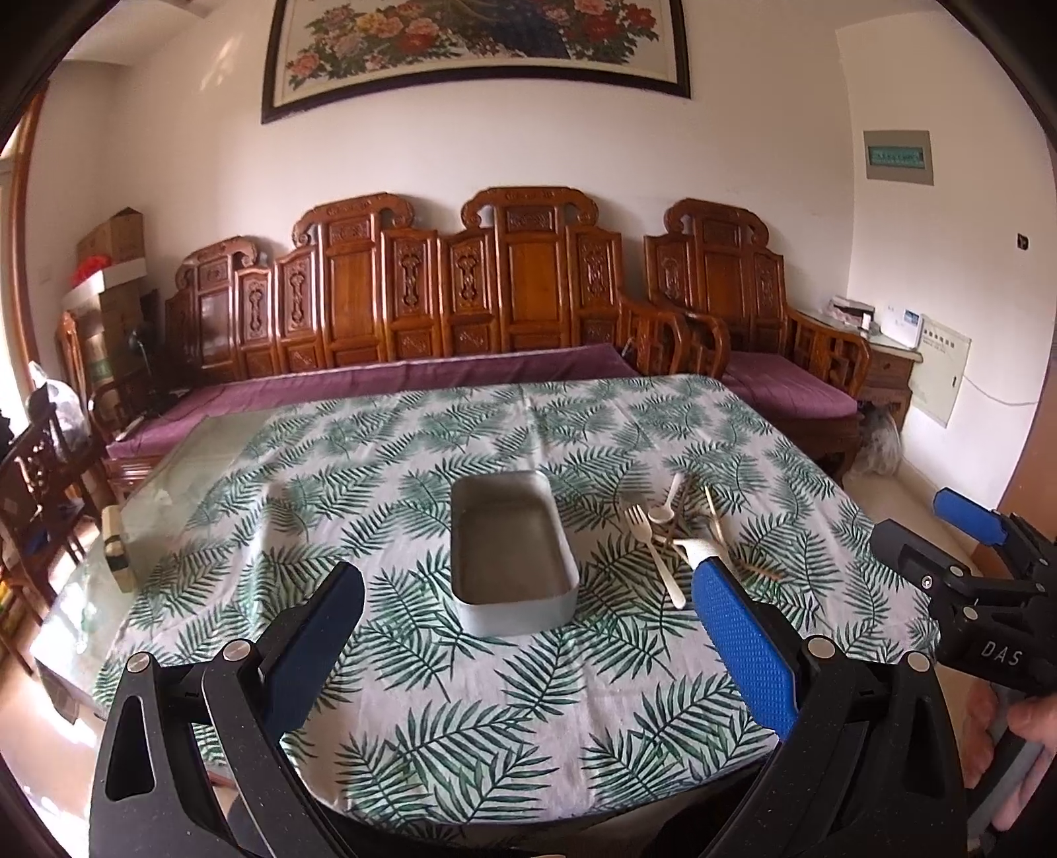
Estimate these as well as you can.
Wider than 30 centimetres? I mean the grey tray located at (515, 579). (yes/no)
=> no
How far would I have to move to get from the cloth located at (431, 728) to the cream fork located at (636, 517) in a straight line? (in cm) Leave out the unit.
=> 35.2
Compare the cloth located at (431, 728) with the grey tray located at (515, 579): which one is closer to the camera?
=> cloth
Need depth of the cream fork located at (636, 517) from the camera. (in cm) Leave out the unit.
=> 50.8
